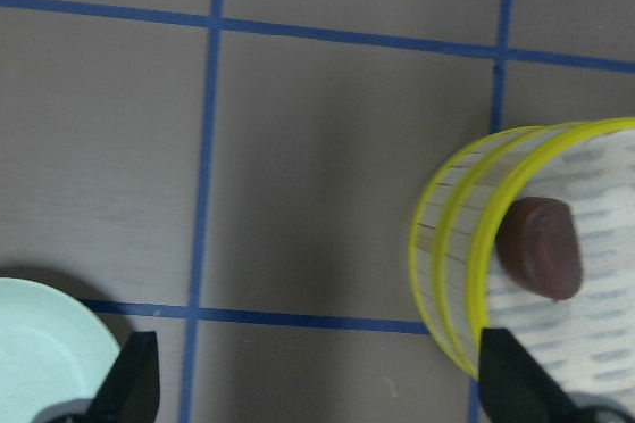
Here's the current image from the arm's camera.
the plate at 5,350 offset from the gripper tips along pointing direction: 24.8 cm.
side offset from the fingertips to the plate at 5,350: 22.8 cm left.
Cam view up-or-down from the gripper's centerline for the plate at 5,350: Down.
